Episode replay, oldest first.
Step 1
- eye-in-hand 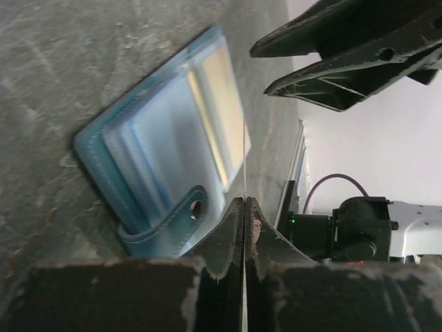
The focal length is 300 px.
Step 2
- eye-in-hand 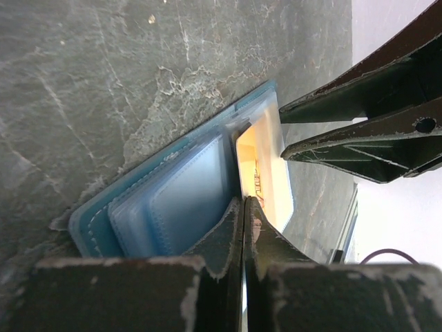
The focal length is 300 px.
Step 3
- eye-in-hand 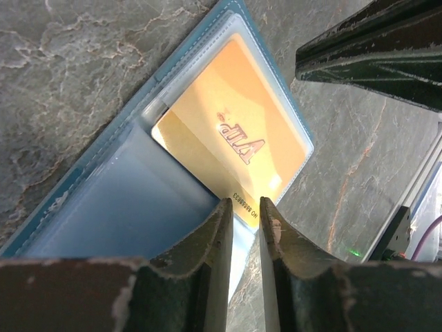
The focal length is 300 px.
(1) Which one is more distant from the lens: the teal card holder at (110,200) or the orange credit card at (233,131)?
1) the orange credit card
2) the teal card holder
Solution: 1
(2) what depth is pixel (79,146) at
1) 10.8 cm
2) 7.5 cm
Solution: 1
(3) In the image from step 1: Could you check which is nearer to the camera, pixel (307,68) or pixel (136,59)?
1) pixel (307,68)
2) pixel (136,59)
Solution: 2
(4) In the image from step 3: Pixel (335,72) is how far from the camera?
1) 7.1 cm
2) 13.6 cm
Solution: 2
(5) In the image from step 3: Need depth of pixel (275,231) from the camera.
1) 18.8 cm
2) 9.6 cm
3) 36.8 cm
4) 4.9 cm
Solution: 2
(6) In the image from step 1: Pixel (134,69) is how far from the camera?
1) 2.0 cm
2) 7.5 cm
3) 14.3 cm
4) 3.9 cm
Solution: 3
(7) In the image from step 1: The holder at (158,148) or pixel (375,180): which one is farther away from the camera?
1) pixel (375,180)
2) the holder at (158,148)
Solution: 1
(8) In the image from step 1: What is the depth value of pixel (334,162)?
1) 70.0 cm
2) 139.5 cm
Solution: 1
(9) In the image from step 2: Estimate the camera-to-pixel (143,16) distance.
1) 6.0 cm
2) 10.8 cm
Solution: 2
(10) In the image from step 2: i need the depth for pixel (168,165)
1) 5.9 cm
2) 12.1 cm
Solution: 2
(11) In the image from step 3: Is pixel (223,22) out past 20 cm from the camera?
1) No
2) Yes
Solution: 1
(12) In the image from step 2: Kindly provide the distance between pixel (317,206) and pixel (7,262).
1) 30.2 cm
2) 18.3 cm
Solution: 1
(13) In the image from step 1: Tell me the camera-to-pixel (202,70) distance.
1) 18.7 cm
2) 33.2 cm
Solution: 1
